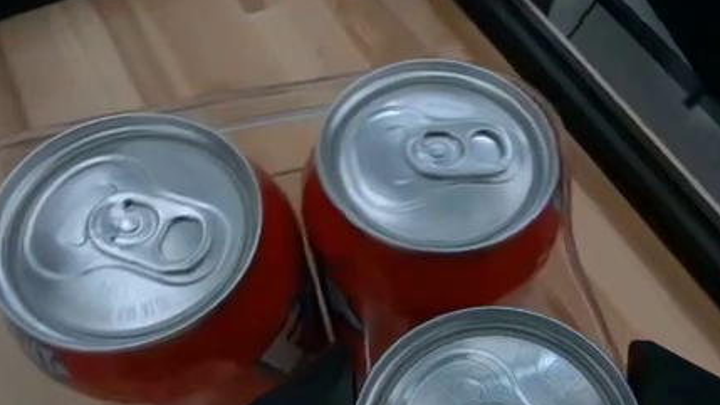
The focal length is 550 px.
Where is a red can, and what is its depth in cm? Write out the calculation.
Location: (145, 262)
Endpoints: (29, 351), (276, 186)
Apparent span = sqrt((276 - 29)**2 + (351 - 186)**2) = 297 px
Actual span ~ 5.6 cm
Depth = focal length * actual span / apparent span = 550 * 5.6 / 297 = 10.4 cm
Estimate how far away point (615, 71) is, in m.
1.467
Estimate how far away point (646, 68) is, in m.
1.483
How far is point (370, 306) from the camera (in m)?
0.119
